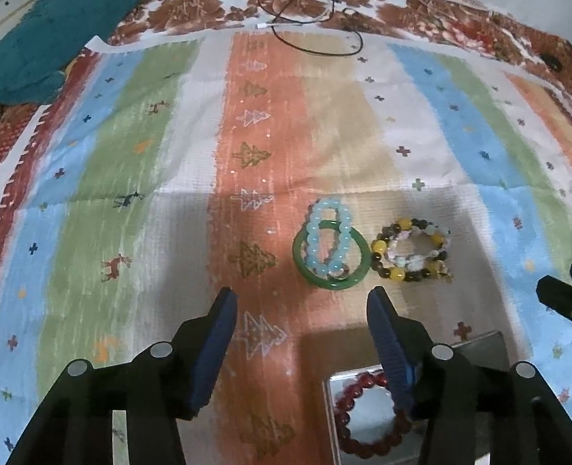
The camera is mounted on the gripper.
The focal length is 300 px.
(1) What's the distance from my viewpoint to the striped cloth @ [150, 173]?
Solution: 314mm
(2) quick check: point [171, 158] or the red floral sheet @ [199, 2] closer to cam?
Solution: point [171, 158]
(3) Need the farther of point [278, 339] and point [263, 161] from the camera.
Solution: point [263, 161]
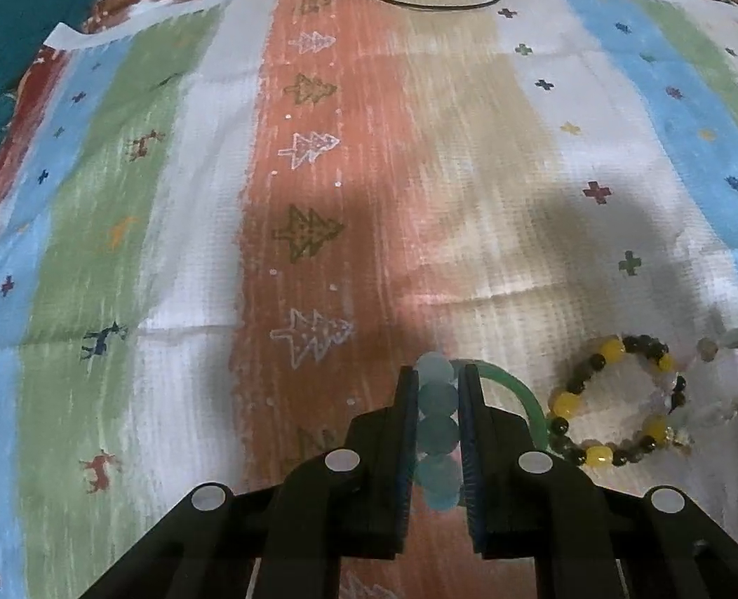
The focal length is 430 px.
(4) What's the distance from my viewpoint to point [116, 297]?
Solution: 245mm
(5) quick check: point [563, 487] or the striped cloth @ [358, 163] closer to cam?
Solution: point [563, 487]
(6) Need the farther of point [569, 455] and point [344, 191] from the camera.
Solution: point [344, 191]
